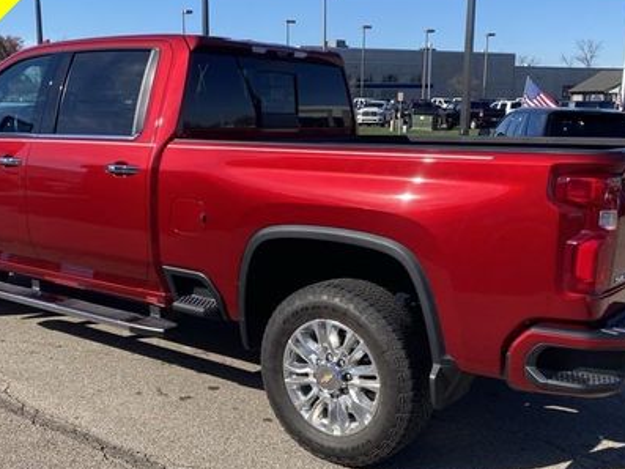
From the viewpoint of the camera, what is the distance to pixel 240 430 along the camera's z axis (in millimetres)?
4189

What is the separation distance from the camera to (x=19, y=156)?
16.6ft

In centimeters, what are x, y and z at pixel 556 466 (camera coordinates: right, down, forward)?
(117, 112, 388)

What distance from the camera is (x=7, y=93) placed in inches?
215

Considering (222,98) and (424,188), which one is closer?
(424,188)

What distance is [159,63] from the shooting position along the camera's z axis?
4603 millimetres

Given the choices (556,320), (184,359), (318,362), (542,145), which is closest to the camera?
(556,320)

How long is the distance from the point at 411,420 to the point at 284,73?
8.80ft

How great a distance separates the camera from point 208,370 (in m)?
5.12

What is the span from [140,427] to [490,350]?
6.34ft

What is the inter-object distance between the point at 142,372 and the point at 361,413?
1.88m

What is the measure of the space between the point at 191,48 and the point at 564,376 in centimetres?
270

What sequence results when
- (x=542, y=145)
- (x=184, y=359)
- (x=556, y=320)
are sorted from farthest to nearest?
1. (x=184, y=359)
2. (x=542, y=145)
3. (x=556, y=320)

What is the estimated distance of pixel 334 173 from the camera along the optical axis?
3644 mm

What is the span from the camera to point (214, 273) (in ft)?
13.8

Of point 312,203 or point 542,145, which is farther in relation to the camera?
point 542,145

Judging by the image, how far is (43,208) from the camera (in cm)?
496

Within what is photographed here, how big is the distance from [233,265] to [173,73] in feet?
3.94

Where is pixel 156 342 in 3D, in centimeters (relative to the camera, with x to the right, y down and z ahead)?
(-111, 77, 570)

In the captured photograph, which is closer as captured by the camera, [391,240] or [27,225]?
[391,240]

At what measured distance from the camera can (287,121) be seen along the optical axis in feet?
17.6

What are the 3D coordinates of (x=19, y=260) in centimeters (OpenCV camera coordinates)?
(-196, 17, 537)

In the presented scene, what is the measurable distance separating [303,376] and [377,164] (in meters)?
1.10
